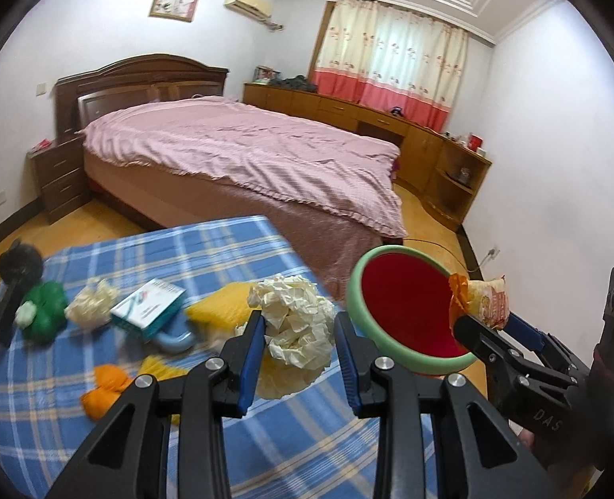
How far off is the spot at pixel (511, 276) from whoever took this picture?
40.3 in

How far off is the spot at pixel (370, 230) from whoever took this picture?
29.0 in

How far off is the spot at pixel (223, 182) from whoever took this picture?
31.9 in

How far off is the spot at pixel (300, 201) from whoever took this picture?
30.0 in

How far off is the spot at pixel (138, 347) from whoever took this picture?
8.0 in

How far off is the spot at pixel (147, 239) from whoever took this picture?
13.4 in

